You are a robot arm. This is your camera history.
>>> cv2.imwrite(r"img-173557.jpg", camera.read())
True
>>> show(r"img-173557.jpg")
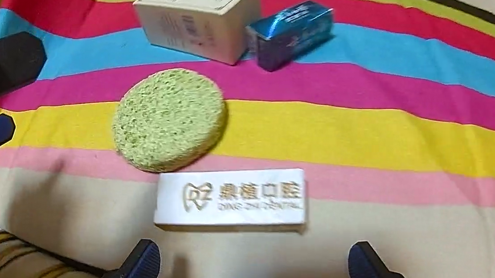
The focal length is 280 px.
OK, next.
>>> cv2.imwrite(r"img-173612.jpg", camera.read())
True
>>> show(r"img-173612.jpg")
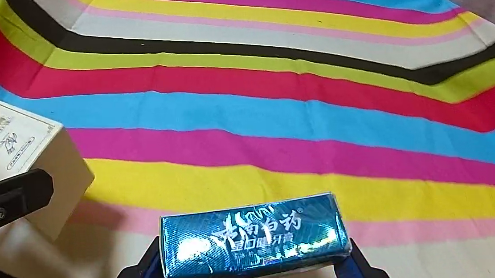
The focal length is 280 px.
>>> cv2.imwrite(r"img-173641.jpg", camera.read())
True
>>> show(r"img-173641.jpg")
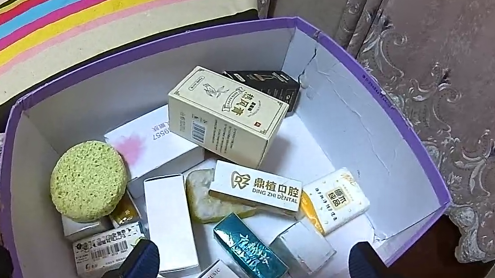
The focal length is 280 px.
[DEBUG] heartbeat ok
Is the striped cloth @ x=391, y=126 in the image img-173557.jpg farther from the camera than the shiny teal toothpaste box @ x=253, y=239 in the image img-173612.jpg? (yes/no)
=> Yes.
